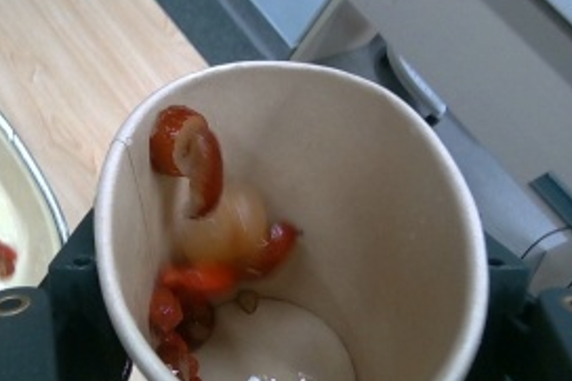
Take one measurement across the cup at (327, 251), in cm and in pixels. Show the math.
Real size ~ 6.2 cm
Endpoints: (95, 251), (484, 251)
Apparent size = 484 - 95 = 389 px
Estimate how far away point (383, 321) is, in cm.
10.5
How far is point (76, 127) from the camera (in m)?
0.375
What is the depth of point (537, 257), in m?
1.729
